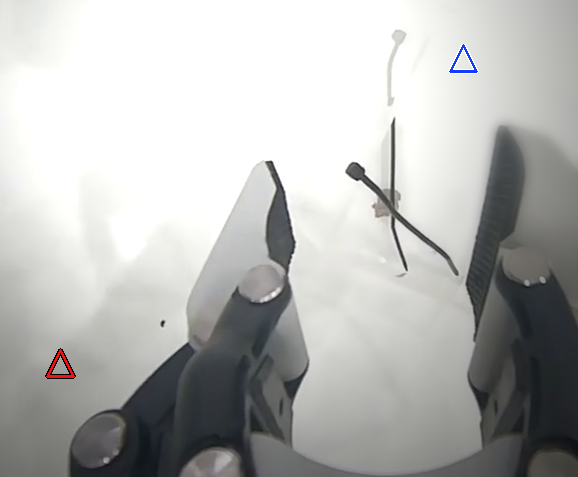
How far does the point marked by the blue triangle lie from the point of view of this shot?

About 0.195 m

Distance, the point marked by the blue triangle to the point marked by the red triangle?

About 0.189 m

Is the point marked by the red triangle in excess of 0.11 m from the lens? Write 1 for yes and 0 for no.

1

